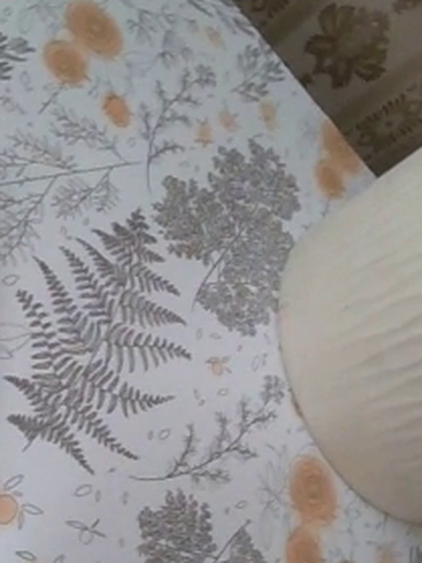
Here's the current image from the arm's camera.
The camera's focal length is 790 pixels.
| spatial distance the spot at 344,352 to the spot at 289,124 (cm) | 21.3 |
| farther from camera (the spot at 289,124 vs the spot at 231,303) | spot at 289,124 |
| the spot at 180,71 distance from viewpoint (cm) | 52.9 |
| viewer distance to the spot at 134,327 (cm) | 41.6 |
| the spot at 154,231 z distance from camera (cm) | 45.5 |
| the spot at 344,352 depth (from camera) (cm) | 44.1 |
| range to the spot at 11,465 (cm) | 33.7 |
